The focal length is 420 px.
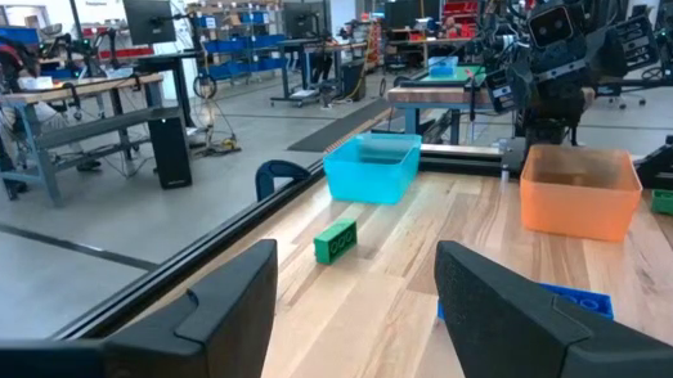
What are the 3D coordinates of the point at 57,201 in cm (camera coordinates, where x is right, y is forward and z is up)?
(-201.0, 292.7, -8.8)

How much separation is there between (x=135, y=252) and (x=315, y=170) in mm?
1906

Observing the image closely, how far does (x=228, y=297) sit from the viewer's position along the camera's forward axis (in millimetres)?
72

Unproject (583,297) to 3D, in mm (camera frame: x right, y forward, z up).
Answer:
(214, 365, -94)

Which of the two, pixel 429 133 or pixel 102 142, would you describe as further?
pixel 102 142

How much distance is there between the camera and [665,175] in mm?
637

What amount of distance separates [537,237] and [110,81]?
3.26 meters

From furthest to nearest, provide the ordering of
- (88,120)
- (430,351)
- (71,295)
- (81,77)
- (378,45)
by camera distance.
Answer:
1. (378,45)
2. (88,120)
3. (81,77)
4. (71,295)
5. (430,351)

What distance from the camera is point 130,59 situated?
343.8 centimetres

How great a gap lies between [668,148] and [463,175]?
29.2 cm

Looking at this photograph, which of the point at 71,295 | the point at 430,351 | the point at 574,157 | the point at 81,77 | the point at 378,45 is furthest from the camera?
the point at 378,45

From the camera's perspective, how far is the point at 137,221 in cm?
265.0

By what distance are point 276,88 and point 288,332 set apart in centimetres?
571.2

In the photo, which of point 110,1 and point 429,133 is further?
point 110,1

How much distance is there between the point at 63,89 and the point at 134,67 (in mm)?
739

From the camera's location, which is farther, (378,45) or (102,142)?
(378,45)

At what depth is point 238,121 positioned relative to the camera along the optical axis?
4.89 meters

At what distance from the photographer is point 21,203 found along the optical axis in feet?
9.95

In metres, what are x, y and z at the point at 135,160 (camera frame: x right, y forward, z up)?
(-1.841, 3.764, 0.266)

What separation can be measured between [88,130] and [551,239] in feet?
11.06

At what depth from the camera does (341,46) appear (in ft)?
15.88

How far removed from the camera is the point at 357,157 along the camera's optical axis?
785 millimetres

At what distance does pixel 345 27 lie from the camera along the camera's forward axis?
4.83 meters
